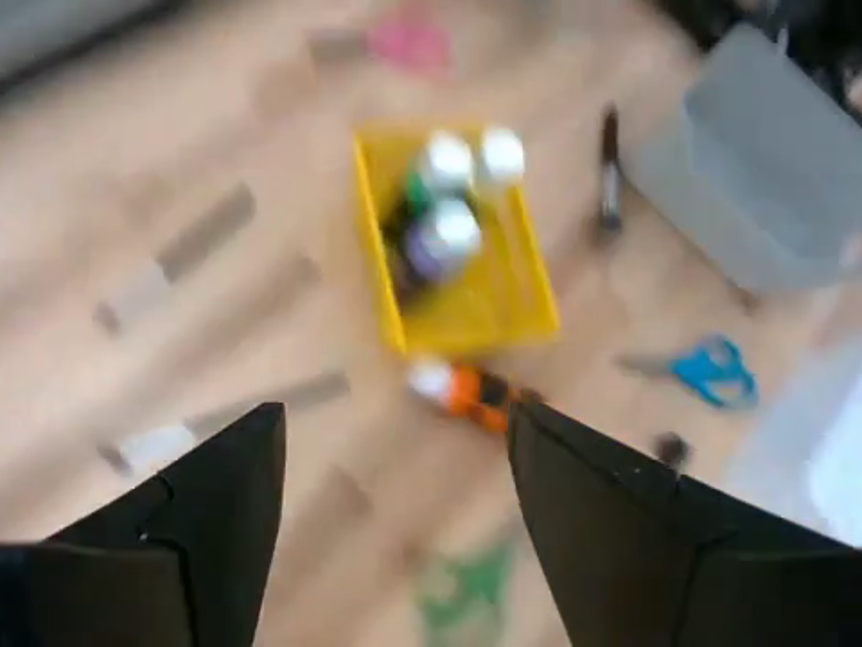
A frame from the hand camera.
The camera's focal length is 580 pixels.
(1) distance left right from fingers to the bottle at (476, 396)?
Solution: To be in line with the bottle at (476, 396), the fingertips should slide 7 centimeters to the right.
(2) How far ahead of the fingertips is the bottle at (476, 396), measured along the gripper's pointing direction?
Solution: Looking down the gripper's axis, the fingertips are behind the bottle at (476, 396) by 24 centimeters.
